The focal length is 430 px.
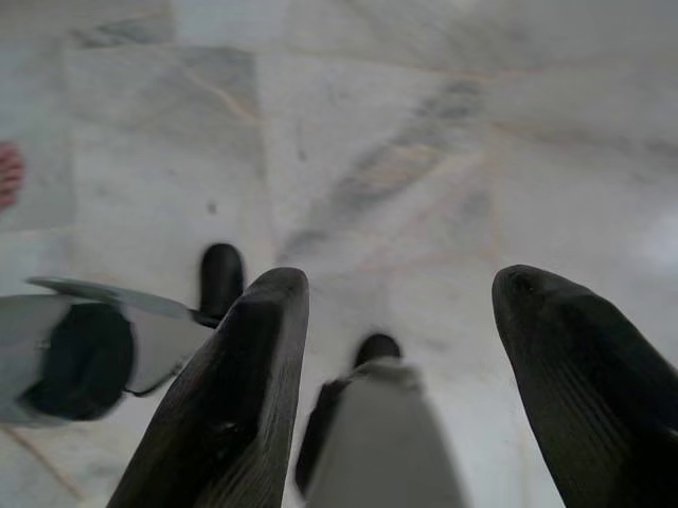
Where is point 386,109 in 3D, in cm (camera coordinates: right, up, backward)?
(7.1, 20.9, -64.0)

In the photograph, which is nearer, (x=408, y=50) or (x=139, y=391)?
(x=139, y=391)

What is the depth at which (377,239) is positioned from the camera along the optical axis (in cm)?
64.6

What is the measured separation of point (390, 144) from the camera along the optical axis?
2.104ft

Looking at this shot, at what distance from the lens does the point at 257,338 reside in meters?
0.07

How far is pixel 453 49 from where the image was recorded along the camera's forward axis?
0.63 metres

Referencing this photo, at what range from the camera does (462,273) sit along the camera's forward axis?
63.7 cm

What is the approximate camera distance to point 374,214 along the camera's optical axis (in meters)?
0.65

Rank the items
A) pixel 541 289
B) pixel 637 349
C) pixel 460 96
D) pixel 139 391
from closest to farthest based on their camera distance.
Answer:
pixel 637 349 → pixel 541 289 → pixel 139 391 → pixel 460 96

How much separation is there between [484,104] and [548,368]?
62.8 centimetres

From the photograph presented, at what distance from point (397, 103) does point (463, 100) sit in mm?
96

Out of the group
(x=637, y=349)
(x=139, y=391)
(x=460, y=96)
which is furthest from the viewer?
(x=460, y=96)

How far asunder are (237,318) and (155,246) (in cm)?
66.9

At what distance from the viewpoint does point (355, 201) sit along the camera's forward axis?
64.8 cm

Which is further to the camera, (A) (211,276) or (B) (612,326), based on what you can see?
(A) (211,276)

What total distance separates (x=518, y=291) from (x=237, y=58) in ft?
2.21

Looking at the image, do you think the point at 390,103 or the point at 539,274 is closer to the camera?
the point at 539,274

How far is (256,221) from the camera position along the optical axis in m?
0.66

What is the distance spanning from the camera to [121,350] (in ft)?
1.05

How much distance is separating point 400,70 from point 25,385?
1.921ft

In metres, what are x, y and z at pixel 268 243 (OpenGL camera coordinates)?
(-0.108, 0.008, -0.661)

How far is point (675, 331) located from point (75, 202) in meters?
0.94

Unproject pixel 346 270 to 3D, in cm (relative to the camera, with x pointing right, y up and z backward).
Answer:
(1.2, -3.3, -65.1)
